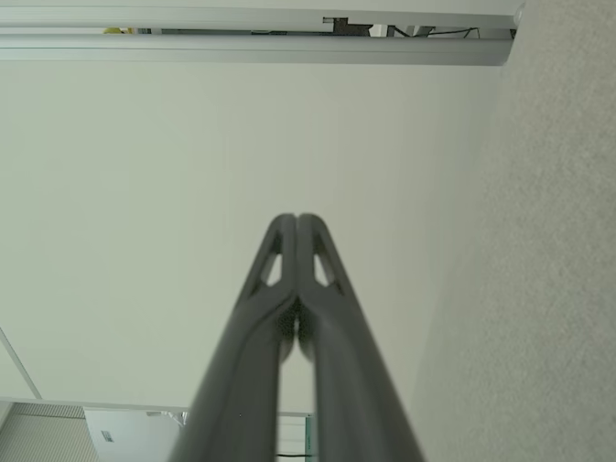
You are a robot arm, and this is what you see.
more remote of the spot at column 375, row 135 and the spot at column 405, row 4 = spot at column 375, row 135
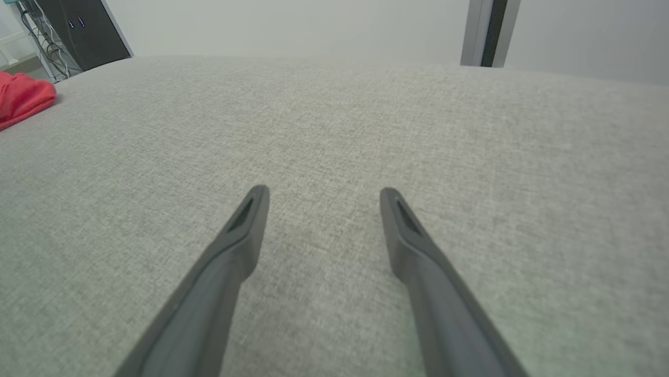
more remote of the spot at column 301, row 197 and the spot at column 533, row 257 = spot at column 301, row 197
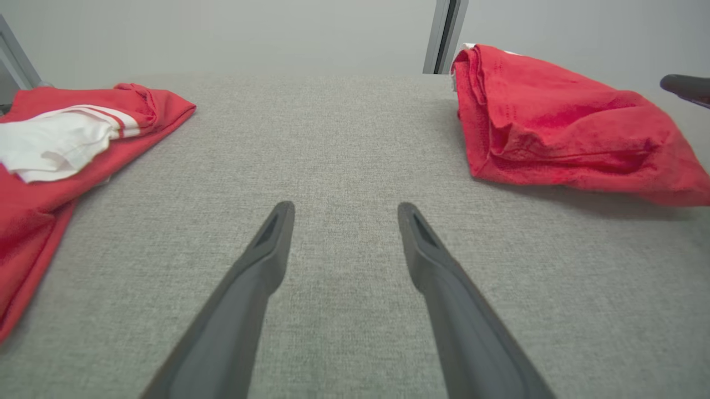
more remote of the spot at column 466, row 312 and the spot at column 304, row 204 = spot at column 304, row 204
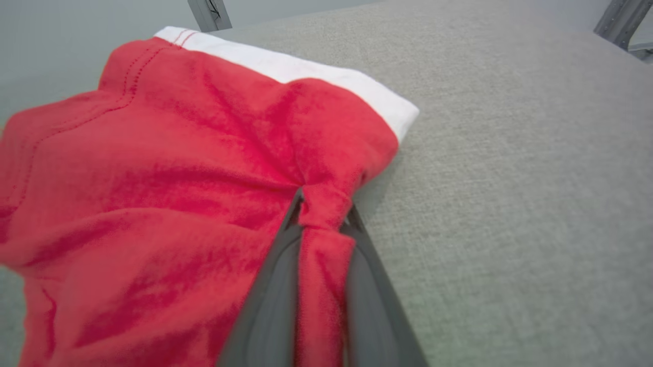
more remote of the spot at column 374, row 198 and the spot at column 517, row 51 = spot at column 517, row 51
